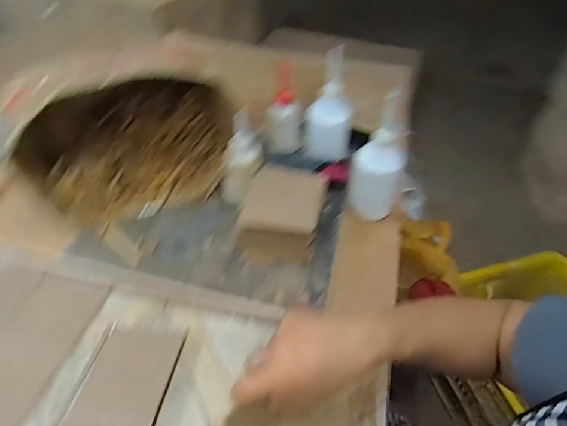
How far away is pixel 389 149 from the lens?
542 mm

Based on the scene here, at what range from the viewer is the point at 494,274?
1062 mm

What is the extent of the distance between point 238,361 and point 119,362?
0.142 meters

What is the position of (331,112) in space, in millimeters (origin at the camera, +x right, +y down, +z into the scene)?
(81, -168, 618)

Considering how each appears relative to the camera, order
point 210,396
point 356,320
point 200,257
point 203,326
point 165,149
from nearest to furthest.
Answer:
point 356,320 → point 210,396 → point 203,326 → point 200,257 → point 165,149

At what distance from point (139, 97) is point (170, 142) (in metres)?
0.093

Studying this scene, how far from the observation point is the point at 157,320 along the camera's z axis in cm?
48.0

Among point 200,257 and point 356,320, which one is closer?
point 356,320

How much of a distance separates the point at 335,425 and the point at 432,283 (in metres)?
0.472

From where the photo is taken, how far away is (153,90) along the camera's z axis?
642 millimetres

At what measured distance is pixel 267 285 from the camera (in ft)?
1.733

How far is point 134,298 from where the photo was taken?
0.499 metres

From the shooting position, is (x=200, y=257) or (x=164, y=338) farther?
(x=200, y=257)

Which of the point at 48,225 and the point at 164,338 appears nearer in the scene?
the point at 164,338

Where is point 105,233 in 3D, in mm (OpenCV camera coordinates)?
(-280, 33, 582)

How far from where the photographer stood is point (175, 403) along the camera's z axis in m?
0.417

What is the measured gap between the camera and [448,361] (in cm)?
35.7

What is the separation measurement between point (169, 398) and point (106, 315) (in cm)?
14.5

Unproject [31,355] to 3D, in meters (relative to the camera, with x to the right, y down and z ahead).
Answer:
(-0.342, 0.194, 0.502)

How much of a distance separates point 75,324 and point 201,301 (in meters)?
0.206

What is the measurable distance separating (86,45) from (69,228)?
3.547ft

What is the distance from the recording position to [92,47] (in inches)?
52.28

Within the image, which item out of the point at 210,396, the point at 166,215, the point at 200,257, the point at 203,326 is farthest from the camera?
the point at 166,215
